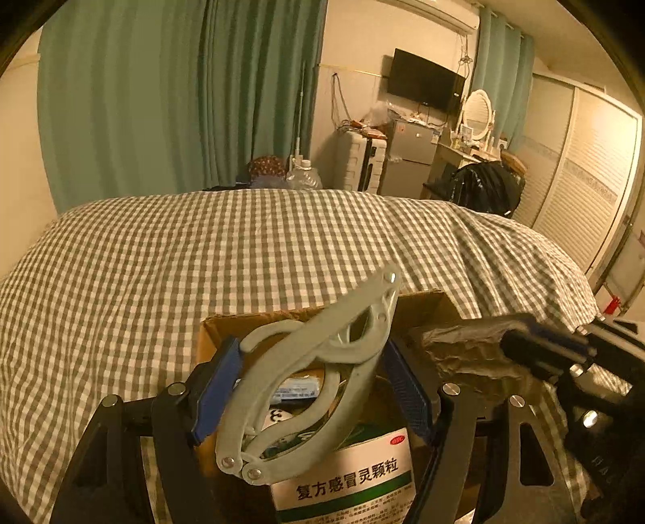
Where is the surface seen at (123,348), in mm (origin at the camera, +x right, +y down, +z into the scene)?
(-232, 89, 228)

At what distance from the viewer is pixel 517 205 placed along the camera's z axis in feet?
3.230

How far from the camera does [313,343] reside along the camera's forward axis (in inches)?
4.22

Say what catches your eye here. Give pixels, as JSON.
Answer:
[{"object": "crinkled silver packet", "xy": [464, 351]}, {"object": "grey folding hanger", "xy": [315, 363]}]

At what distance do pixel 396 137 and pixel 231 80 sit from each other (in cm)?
135.3

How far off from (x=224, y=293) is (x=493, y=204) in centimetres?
135.2

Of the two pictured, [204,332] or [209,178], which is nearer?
[204,332]

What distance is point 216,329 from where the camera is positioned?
0.176 meters

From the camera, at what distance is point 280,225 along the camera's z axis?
0.406m

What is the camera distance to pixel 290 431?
0.093 meters

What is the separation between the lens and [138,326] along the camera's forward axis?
25.4 centimetres

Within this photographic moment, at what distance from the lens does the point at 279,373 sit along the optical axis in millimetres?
101

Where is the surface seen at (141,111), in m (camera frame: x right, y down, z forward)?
(-0.785, -0.753, 0.737)

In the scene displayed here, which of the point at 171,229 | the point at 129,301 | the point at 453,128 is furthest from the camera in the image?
the point at 453,128

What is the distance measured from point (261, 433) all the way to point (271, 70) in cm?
221.6

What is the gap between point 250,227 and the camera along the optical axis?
397 mm

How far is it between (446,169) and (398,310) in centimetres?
203.7

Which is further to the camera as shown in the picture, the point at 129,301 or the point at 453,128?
the point at 453,128
